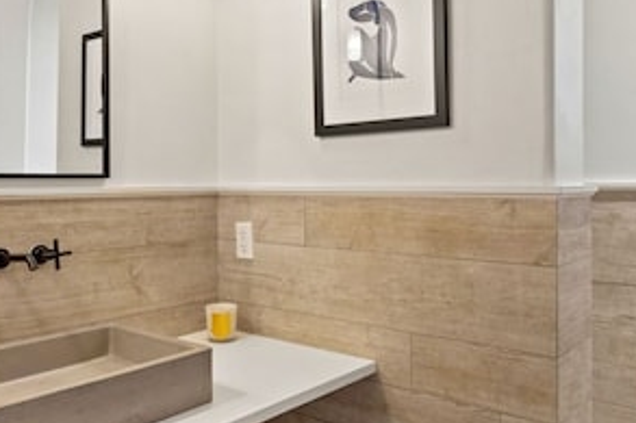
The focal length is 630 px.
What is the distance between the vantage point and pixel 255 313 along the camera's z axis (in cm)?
196

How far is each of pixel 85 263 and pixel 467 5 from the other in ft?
3.94

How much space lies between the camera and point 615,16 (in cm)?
237

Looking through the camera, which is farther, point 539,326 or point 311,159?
point 311,159

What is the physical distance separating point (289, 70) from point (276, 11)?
0.63 ft

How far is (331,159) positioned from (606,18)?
4.40ft

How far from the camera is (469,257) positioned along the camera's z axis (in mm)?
1525

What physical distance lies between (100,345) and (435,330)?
86 centimetres

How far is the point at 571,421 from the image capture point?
4.89 ft

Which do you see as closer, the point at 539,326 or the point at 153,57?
the point at 539,326

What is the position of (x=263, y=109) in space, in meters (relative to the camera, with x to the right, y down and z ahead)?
(-0.17, -0.32, 1.94)

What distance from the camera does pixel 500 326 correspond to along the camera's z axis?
1491mm

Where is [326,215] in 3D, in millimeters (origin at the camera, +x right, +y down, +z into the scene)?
(19, 7, 1781)

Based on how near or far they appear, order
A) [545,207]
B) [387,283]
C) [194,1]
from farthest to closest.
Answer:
[194,1]
[387,283]
[545,207]

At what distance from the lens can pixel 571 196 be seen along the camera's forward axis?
145cm

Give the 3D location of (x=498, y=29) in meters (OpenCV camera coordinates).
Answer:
(0.42, -0.43, 1.47)

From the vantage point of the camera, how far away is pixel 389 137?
5.44 ft

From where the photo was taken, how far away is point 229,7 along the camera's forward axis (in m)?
2.00

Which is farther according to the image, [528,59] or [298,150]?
[298,150]

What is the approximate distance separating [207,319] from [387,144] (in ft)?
2.64

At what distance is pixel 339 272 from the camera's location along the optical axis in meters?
1.76

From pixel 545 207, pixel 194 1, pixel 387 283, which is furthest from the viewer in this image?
pixel 194 1

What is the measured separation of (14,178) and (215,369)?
0.71 meters
